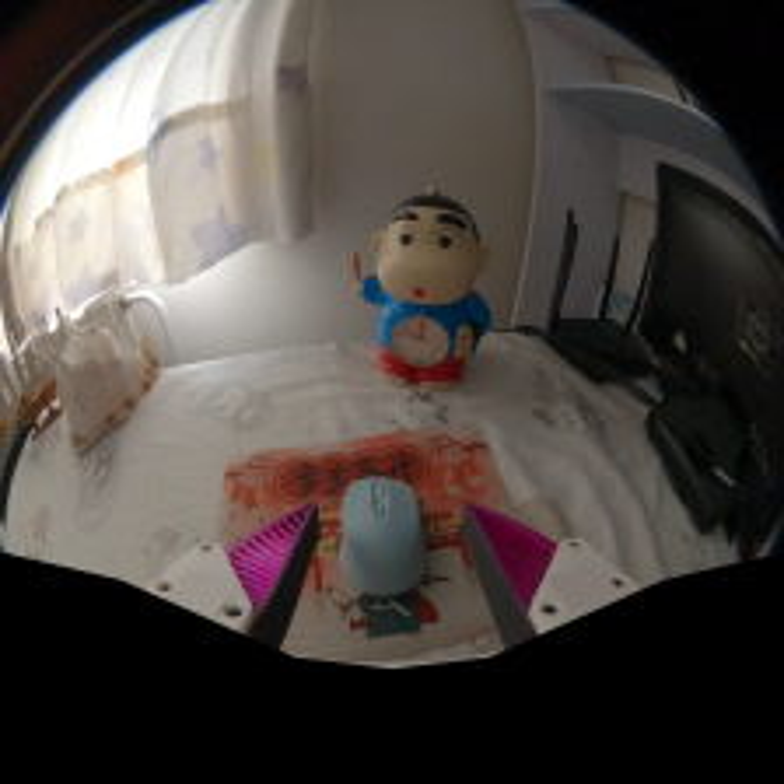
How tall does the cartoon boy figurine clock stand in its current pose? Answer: Its top is 8.1 inches up.
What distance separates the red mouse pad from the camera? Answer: Estimated at 11.1 inches.
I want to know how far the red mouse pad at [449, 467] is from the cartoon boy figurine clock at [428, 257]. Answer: About 7.7 inches, straight-line.
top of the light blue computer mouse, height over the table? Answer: It reaches 1.5 inches.
